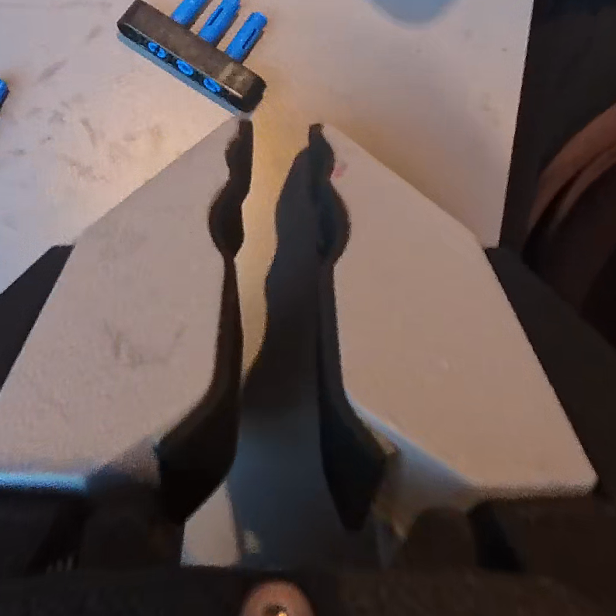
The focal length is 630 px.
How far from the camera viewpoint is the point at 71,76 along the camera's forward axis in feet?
0.467

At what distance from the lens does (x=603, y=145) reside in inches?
11.22

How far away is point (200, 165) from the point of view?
110 mm

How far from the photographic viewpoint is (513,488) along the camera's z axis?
0.227 feet

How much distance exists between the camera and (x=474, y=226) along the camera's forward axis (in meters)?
0.166

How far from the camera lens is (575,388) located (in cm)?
7.8

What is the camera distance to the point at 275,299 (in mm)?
152

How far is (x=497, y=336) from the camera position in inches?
3.27

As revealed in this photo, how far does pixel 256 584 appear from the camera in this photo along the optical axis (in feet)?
0.190
